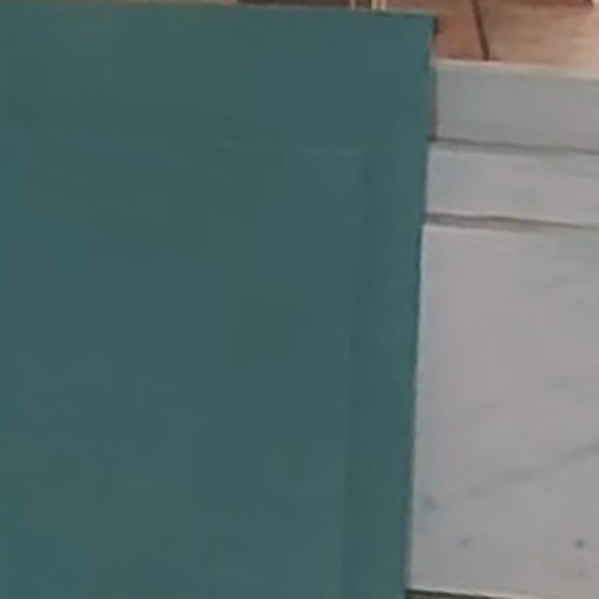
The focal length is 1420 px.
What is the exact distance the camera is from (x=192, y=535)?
1.378m

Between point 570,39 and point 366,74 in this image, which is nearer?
point 366,74

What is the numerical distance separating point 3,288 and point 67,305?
2.40 inches

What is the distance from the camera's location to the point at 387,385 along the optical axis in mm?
1328

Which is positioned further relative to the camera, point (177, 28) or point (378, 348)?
point (378, 348)

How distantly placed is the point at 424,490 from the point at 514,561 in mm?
117

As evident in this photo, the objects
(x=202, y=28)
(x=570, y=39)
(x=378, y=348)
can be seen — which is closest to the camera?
(x=202, y=28)

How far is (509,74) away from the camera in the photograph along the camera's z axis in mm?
1222

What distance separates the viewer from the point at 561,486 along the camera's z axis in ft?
4.368

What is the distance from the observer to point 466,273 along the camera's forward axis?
1265mm

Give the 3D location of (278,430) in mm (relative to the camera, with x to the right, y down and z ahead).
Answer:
(-21, 124, 1352)

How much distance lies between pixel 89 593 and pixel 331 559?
0.780 feet

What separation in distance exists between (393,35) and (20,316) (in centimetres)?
43.4

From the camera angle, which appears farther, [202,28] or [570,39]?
[570,39]

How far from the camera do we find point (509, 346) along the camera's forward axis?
4.228 feet

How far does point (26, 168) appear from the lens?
4.099 ft

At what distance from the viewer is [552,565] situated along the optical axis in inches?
53.73

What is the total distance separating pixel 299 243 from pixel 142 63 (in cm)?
21.3

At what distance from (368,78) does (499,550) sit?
47.7 cm

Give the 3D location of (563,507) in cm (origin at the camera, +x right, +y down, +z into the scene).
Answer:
(24.6, 19.4, 133.7)

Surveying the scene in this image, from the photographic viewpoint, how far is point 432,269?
1.264 meters

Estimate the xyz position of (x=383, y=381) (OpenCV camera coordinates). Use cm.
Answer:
(7.8, 7.6, 132.7)

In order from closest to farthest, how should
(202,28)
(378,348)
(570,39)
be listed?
(202,28) < (378,348) < (570,39)
